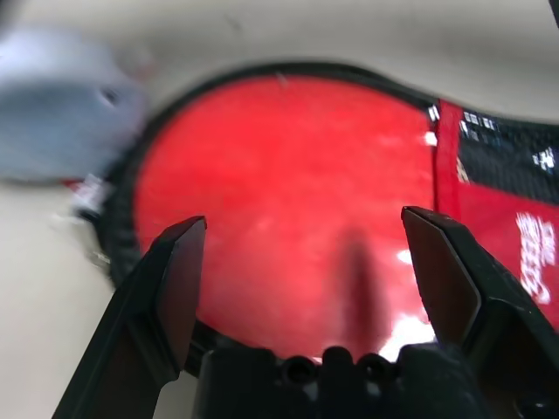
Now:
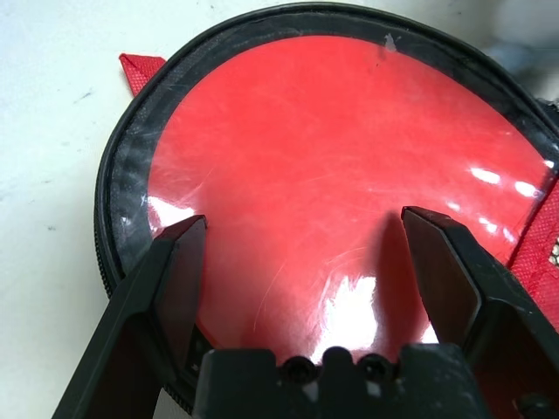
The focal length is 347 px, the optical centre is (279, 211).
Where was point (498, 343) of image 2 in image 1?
on the gripper
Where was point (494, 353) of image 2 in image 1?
on the gripper
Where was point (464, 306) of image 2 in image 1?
on the gripper
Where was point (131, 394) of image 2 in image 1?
on the gripper
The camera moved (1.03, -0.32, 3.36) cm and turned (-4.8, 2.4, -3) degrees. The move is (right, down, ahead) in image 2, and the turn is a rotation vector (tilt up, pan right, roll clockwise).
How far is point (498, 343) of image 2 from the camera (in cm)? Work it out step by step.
Same point in image 1: it moves with the camera, so can't triangulate
Estimated depth: about 7.5 cm
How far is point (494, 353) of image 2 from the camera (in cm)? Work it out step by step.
Same point in image 1: it moves with the camera, so can't triangulate
Estimated depth: about 7.7 cm
